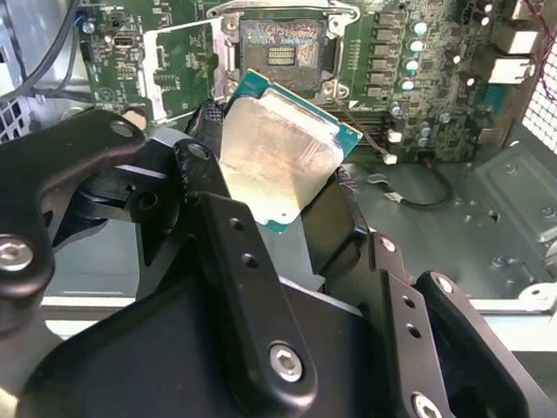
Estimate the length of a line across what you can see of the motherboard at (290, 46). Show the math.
Physical size: about 30.1 cm
Edge pixels: (81, 46), (536, 46)
Size in the image = 536 - 81 = 455 px
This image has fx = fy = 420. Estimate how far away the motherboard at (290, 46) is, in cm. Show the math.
Depth = focal length * physical size / size in the image = 420 * 30.1 / 455 = 27.8 cm
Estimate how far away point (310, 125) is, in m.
0.14
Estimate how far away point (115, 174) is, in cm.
10.0
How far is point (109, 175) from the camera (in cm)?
10.0
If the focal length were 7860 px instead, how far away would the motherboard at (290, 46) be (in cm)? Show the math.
Depth = focal length * physical size / size in the image = 7860 * 30.1 / 455 = 520.0 cm
